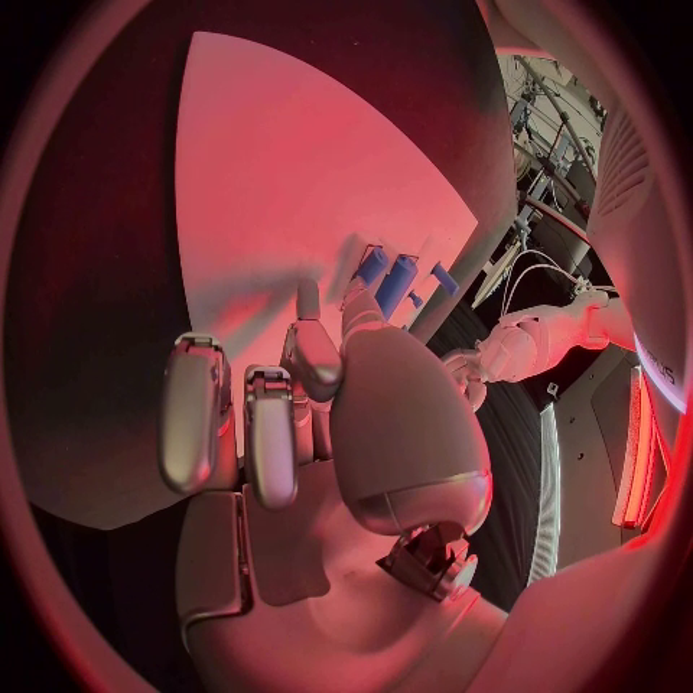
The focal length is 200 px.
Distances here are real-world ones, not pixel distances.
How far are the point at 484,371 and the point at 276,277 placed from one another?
40.6cm

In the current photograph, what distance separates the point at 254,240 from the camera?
0.088m

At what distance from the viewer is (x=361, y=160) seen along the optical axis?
9.2cm

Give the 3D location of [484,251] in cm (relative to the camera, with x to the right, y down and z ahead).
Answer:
(41.1, -21.7, 44.5)

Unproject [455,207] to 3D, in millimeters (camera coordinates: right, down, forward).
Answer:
(136, -132, 186)

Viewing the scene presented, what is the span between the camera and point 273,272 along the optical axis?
10.8cm

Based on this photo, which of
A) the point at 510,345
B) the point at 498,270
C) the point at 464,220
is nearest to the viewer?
the point at 464,220

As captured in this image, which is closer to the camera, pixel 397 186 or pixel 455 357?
pixel 397 186

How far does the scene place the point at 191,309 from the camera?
0.087 meters

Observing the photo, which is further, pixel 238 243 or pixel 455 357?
pixel 455 357

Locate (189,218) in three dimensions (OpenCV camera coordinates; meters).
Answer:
(-0.063, -0.043, 0.060)

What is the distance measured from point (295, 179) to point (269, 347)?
10.2 centimetres

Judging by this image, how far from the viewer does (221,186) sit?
2.42 inches

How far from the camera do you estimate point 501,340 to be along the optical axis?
313 mm

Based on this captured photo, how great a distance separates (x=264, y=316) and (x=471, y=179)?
0.848 feet

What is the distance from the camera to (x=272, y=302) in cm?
12.2

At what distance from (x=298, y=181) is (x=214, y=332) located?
86 millimetres

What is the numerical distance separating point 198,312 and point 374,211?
124 mm

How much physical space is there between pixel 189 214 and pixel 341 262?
0.101m

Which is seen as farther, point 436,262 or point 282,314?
point 436,262

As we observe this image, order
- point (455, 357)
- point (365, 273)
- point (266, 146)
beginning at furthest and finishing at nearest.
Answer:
point (455, 357), point (365, 273), point (266, 146)

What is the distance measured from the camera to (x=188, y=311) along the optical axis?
0.282ft

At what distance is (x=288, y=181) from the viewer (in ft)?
0.257
